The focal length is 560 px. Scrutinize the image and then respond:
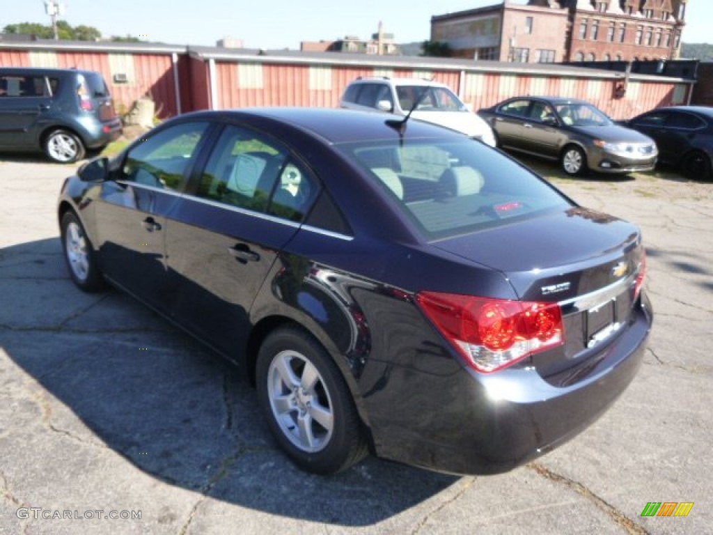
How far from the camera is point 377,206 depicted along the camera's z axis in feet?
7.54

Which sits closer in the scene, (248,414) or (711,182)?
(248,414)

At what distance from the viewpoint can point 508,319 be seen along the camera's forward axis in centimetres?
193

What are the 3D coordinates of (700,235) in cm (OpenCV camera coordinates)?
(446, -42, 732)

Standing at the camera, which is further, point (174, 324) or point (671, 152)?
point (671, 152)

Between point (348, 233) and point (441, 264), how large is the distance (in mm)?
452

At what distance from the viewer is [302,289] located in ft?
7.74

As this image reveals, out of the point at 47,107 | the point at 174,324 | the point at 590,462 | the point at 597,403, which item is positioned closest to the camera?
the point at 597,403

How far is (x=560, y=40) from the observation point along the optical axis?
76812 millimetres

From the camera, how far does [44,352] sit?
11.8 feet

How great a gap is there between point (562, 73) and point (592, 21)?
6806cm

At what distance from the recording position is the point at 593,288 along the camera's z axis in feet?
7.16

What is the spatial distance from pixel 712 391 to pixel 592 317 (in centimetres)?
172

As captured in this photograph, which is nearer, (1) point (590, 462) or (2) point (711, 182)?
(1) point (590, 462)

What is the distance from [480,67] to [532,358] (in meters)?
18.8

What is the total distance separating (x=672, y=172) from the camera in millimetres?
13078

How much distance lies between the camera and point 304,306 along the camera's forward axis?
91.9 inches

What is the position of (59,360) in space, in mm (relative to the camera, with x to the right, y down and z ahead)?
(-1842, 577, 3502)

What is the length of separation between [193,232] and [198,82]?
1526 cm

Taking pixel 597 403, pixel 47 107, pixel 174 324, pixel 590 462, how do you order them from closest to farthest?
pixel 597 403
pixel 590 462
pixel 174 324
pixel 47 107

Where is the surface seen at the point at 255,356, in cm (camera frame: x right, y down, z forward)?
(-51, 45, 284)

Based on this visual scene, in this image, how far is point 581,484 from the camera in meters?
2.54

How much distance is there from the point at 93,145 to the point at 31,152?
2008 millimetres
